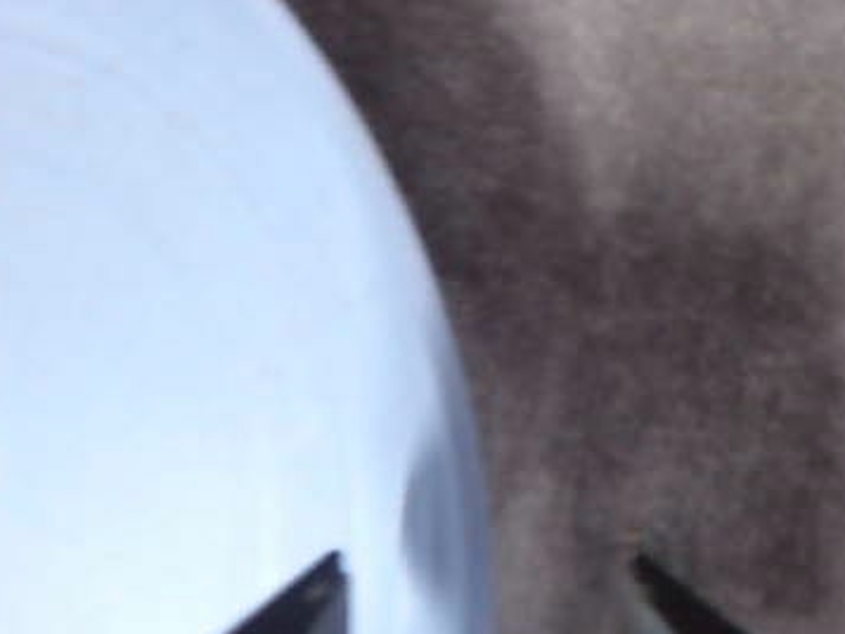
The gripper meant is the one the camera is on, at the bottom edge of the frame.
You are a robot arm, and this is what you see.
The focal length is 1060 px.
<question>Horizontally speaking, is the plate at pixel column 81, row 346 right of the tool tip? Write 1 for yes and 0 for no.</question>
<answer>0</answer>
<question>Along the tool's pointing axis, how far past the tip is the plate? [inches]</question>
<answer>Roughly 1.5 inches.</answer>
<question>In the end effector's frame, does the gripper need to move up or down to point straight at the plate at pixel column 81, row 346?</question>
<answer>Up.</answer>
